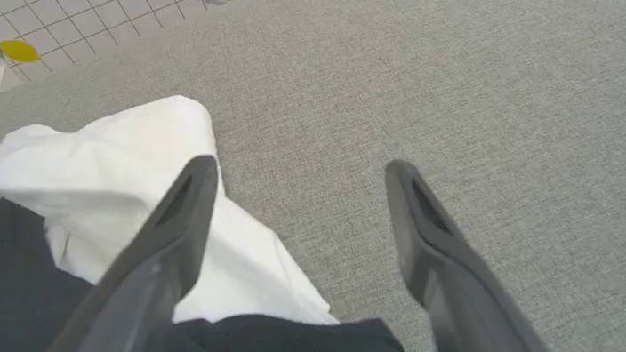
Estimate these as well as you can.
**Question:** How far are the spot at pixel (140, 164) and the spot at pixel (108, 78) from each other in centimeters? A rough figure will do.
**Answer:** 15

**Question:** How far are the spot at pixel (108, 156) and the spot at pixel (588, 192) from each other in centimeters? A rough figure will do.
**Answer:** 23

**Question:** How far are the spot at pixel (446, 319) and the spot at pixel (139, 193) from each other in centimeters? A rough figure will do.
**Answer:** 17

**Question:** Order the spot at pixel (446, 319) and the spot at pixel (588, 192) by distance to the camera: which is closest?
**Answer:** spot at pixel (446, 319)

